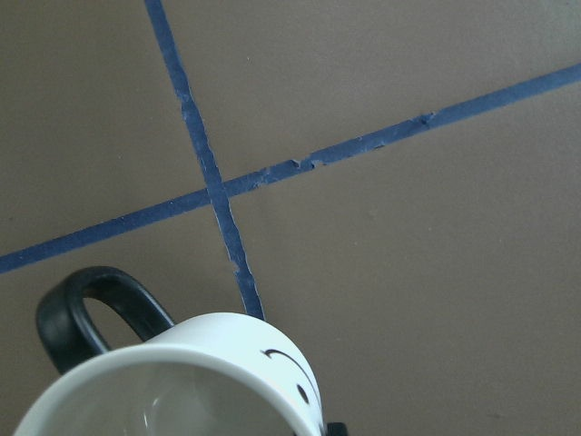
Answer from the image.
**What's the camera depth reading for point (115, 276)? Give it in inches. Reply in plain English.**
About 7.0 inches.

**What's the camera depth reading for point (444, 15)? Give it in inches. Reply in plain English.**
About 10.0 inches.

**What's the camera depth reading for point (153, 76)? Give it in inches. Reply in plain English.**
About 10.0 inches.

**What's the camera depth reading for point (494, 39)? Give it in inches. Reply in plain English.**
About 9.9 inches.

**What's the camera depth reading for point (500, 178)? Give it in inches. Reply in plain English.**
About 9.5 inches.

